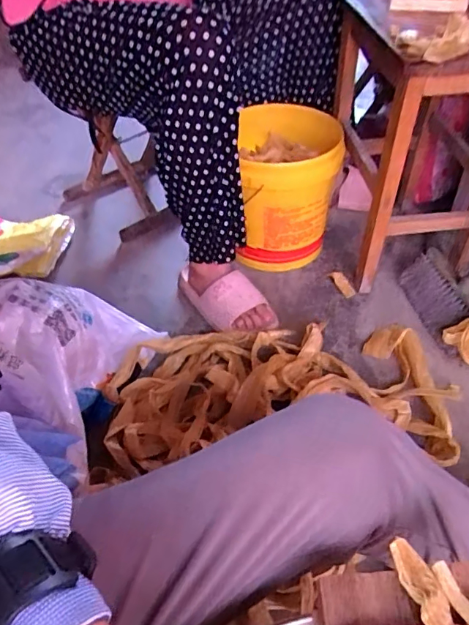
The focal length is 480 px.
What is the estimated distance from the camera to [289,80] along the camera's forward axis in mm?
1068

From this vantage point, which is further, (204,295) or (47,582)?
(204,295)

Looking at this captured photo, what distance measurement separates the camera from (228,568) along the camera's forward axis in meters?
0.32

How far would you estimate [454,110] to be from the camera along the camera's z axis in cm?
112.1

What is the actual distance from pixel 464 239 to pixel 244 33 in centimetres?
56.6

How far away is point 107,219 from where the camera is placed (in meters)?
1.17

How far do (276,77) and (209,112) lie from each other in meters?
0.39

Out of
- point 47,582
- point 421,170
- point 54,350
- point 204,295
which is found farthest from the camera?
point 421,170

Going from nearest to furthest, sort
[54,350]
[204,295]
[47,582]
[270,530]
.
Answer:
[47,582] → [270,530] → [54,350] → [204,295]

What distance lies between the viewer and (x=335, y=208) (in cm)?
117.6

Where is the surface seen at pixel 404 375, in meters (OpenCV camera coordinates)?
(0.295, 0.111, 0.824)

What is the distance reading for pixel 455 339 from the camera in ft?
2.69

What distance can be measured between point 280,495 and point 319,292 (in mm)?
722

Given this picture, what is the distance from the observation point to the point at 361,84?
1596 mm

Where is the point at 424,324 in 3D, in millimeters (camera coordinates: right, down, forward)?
(354, 25, 896)

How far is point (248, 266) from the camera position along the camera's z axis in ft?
3.41

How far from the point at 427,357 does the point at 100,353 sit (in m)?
0.56

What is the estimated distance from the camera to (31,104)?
159.3 centimetres

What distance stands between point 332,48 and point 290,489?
924 mm

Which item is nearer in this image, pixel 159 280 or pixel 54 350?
pixel 54 350

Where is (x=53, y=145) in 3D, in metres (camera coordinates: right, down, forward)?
(-0.568, -0.516, 1.607)

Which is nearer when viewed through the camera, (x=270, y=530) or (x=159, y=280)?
(x=270, y=530)
